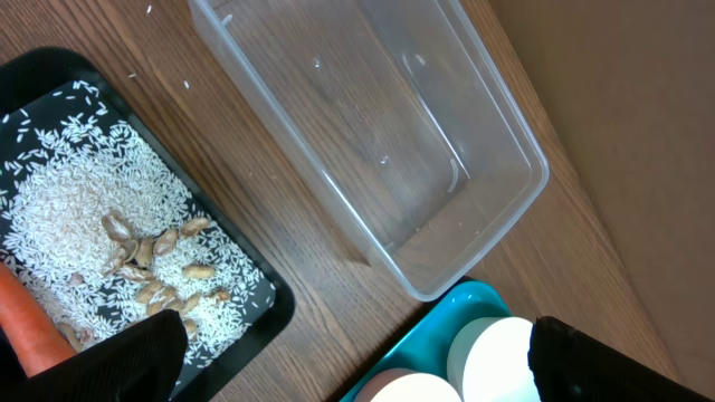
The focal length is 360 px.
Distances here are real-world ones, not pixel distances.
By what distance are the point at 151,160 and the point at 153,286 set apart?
10.5 cm

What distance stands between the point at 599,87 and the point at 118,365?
48.8cm

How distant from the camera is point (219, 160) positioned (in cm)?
32.6

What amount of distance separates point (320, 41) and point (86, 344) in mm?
334

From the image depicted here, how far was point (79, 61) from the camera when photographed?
0.268 meters

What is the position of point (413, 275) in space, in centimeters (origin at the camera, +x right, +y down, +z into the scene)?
(6.0, 8.0, 39.7)

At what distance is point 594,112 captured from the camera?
426mm

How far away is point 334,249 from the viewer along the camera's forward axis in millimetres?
364

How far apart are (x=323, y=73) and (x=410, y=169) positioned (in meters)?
0.136

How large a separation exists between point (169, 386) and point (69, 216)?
0.860 feet

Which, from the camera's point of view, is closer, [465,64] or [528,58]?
[465,64]

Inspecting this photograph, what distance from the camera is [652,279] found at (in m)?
0.500

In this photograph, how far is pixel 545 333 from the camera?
0.290 ft

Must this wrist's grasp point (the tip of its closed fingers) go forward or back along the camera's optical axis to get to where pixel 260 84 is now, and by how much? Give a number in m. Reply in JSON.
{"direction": "forward", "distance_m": 0.152}

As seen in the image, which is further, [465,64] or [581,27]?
[581,27]

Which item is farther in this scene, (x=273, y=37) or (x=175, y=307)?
(x=273, y=37)

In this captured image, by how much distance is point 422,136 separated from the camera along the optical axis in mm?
408

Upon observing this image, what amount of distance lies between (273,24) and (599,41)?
33.6cm

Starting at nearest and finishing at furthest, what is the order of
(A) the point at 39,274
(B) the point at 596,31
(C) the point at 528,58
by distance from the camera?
(A) the point at 39,274, (B) the point at 596,31, (C) the point at 528,58

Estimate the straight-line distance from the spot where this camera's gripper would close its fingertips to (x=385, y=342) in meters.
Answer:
0.311

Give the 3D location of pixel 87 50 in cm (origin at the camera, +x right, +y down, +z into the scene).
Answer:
(-21.9, -12.2, 29.0)

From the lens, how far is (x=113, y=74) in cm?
29.6

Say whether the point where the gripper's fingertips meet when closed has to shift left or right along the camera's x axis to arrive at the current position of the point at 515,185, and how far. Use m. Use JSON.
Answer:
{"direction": "right", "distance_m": 0.154}

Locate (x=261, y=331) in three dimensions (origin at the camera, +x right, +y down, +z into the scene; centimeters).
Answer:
(-8.7, 11.6, 32.3)

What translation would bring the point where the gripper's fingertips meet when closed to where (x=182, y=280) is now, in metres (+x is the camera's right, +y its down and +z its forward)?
(-0.148, 0.033, 0.211)

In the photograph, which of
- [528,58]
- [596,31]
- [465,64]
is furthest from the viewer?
[528,58]

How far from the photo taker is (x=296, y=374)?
0.346 metres
